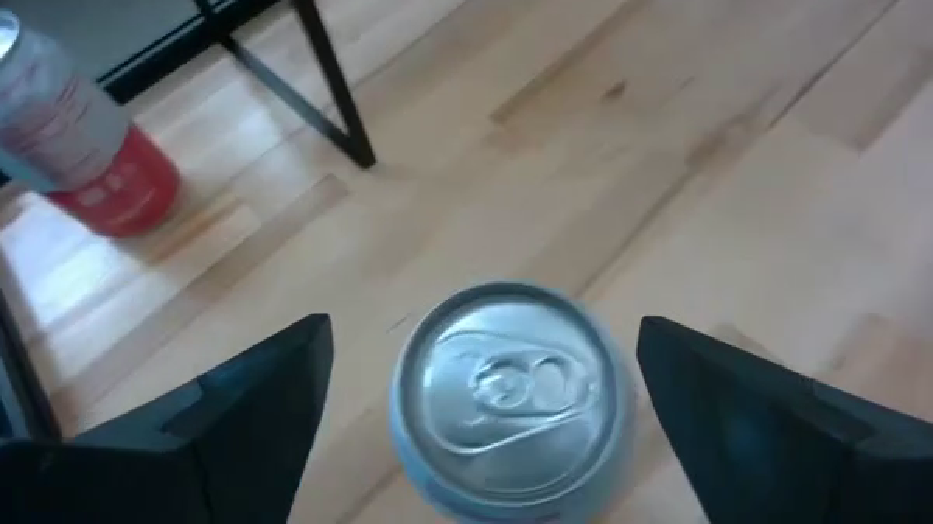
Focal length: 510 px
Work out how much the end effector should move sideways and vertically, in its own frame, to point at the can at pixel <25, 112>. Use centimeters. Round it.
20 centimeters to the left, then 4 centimeters up

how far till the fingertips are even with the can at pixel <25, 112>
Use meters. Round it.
0.14 meters

